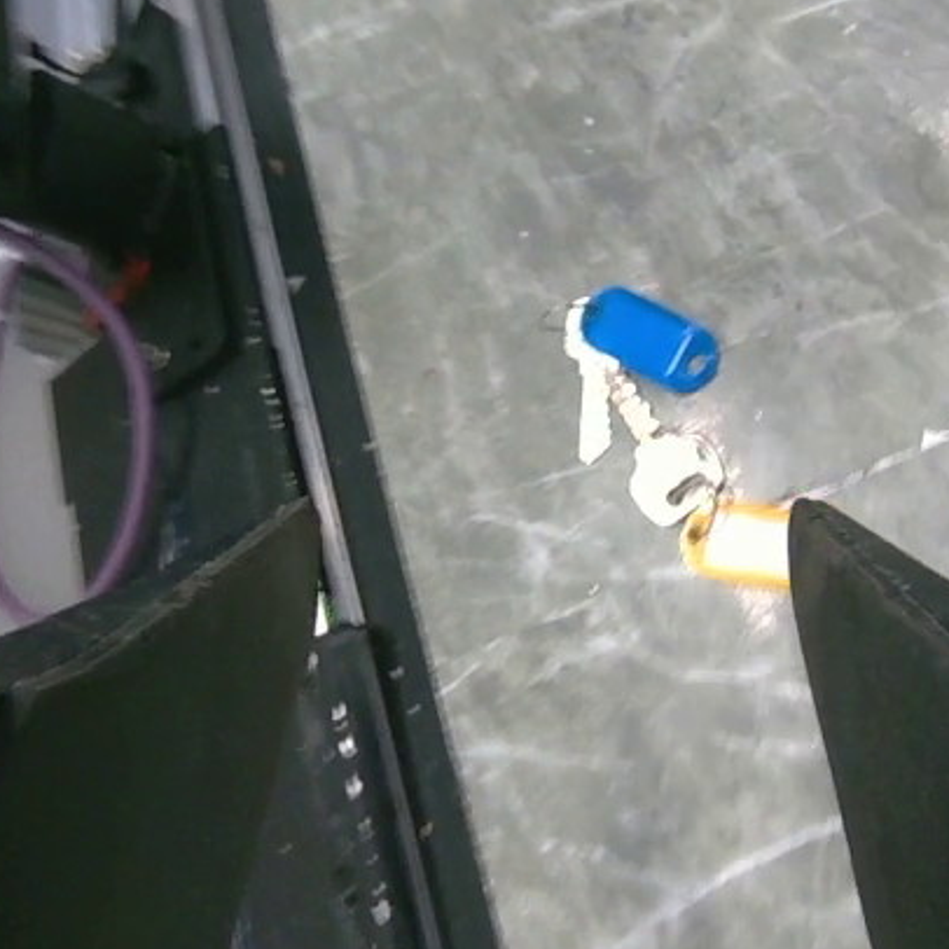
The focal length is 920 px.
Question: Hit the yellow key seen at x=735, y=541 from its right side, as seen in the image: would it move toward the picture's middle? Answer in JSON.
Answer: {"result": "yes"}

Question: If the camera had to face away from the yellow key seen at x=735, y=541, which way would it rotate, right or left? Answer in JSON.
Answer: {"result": "left"}

